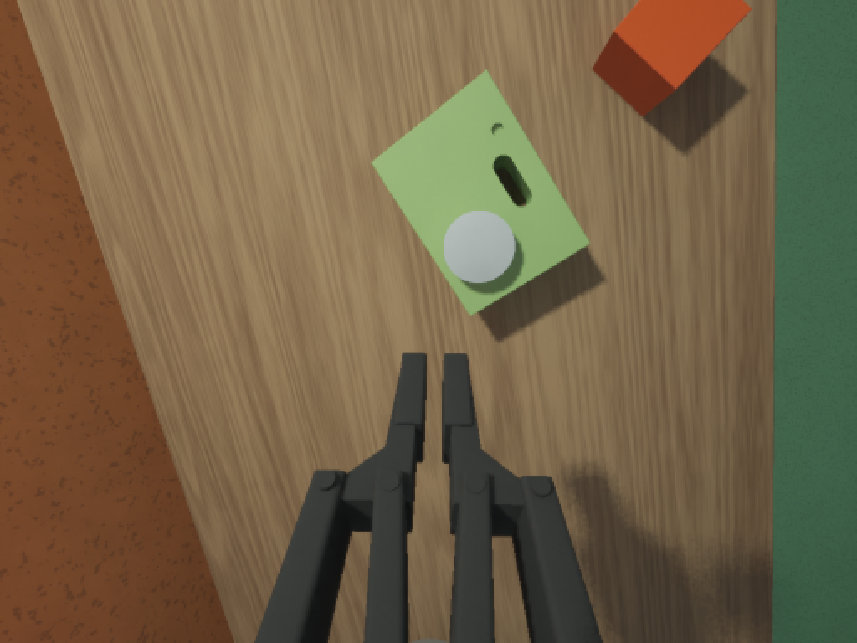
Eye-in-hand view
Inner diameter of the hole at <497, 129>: 0.8 cm
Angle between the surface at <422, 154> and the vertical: 90°
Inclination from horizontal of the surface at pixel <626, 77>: 90°
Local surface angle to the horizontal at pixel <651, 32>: 0°
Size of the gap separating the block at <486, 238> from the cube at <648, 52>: 6.4 cm
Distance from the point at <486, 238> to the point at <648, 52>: 13.2 cm
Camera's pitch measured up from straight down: 16°
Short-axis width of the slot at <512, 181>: 1.3 cm
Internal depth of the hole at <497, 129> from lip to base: 0.3 cm
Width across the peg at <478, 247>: 4.5 cm
